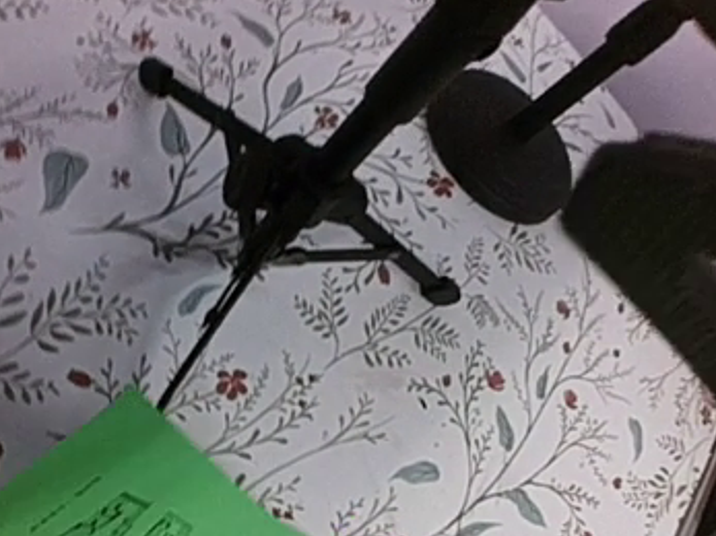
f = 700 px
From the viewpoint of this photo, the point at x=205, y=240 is 12.0 in away.
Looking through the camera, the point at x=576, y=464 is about 14.2 in away.
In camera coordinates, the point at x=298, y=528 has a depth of 10.5 in.
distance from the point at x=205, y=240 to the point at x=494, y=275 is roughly 6.6 in
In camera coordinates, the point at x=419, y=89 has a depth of 8.0 in.
